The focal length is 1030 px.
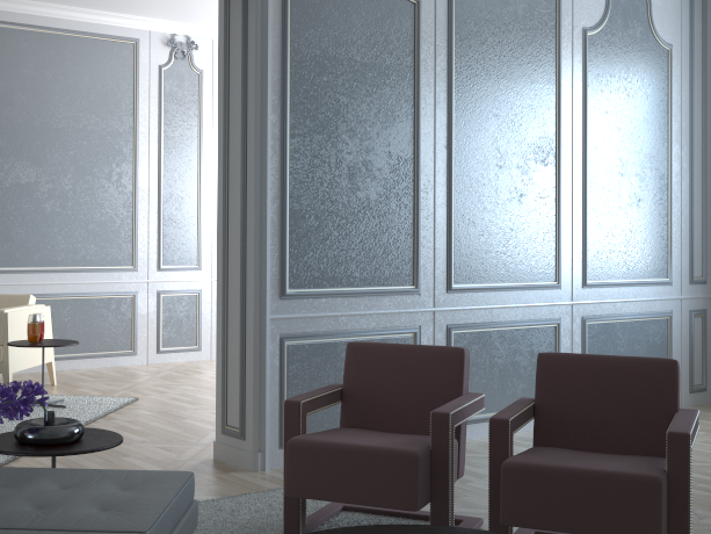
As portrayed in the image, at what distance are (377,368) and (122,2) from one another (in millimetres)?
4745

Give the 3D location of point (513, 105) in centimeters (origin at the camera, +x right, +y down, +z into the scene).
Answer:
(82, -85, 540)

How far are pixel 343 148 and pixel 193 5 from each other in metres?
3.38

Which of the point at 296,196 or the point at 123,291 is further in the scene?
the point at 123,291

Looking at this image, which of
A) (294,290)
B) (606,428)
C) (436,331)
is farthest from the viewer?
(436,331)

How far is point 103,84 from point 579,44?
3.82m

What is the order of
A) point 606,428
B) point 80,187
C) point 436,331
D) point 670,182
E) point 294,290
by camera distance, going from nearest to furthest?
point 606,428 → point 294,290 → point 436,331 → point 670,182 → point 80,187

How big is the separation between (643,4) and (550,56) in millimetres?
901

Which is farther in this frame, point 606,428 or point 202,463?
point 202,463

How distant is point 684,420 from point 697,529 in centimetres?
73

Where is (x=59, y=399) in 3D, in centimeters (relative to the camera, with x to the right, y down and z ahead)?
(-178, 80, 613)

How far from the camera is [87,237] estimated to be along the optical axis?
25.5 ft

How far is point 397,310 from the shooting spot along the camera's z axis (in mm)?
4926

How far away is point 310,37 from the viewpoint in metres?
4.57

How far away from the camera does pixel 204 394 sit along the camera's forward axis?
6625mm

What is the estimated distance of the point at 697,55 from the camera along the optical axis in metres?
6.42

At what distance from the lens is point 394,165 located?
4903 mm

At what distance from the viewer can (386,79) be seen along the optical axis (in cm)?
486

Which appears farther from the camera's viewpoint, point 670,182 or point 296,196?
point 670,182

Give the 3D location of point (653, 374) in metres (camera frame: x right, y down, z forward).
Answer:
(0.95, 0.34, 3.37)

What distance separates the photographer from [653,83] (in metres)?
6.15

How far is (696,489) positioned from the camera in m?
4.30

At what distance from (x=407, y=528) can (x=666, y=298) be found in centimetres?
392
